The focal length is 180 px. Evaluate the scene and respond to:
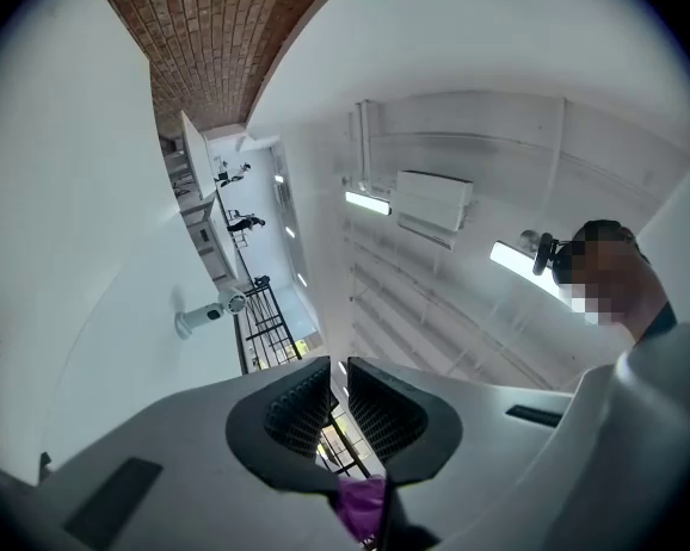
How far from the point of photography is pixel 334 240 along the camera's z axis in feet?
15.801

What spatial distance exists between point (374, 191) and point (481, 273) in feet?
6.269

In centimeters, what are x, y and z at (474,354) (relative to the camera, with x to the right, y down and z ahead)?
(242.1, 148.7, 284.4)

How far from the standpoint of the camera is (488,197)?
163.4 centimetres

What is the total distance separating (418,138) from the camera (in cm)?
193.4

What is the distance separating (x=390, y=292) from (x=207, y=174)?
424.3 cm

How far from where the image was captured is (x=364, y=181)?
8.269 ft

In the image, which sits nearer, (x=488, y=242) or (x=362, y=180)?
(x=488, y=242)

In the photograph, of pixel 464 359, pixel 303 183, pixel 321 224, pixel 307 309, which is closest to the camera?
pixel 464 359

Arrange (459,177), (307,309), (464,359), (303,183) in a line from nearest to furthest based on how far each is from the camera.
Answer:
(459,177) → (464,359) → (303,183) → (307,309)

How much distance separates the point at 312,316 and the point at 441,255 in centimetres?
425.0

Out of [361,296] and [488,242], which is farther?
[361,296]

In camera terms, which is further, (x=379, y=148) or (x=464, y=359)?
(x=464, y=359)

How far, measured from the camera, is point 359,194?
2.832 m

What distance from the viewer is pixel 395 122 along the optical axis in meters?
1.932

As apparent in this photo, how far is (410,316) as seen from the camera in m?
4.008

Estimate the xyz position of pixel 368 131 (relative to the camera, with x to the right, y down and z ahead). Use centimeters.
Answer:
(32.9, -193.9, 204.7)

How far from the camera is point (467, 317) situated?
2.562 metres

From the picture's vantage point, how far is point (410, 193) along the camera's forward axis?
76.11 inches

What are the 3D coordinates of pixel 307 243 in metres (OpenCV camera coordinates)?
(-0.938, -0.792, 4.414)

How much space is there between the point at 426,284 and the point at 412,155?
2.108m

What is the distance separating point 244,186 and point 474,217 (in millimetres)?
5844

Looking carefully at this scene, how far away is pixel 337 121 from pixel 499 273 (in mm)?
3634
